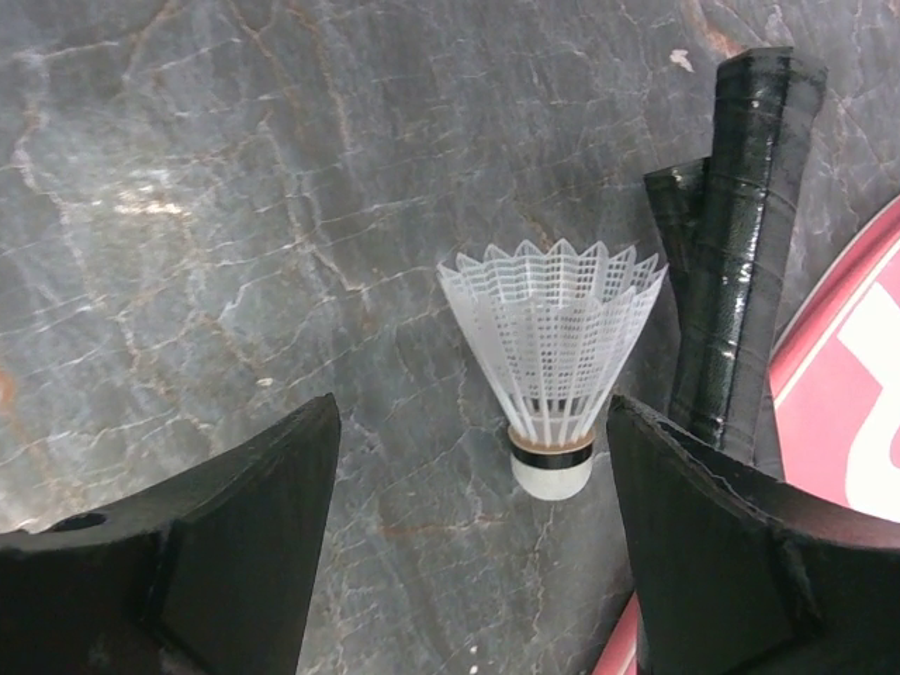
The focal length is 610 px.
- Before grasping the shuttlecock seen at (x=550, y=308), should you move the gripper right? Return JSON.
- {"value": true}
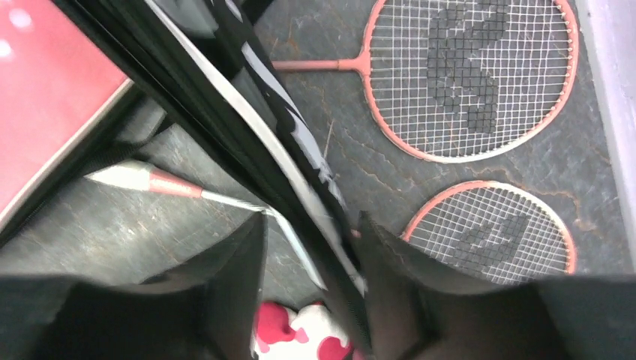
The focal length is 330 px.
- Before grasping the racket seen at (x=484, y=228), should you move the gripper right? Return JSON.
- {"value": true}
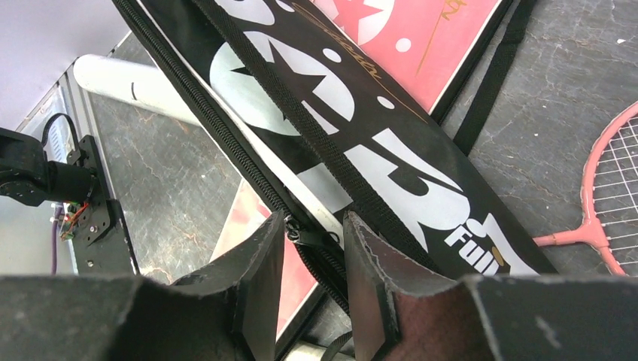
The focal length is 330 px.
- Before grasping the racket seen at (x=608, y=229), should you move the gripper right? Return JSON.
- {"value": true}
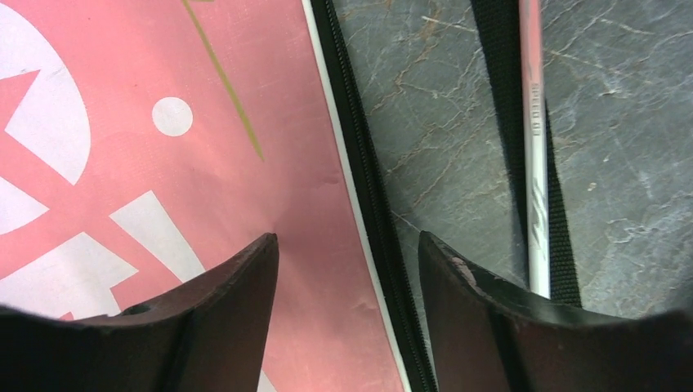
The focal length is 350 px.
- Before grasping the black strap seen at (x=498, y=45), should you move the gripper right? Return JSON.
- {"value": true}
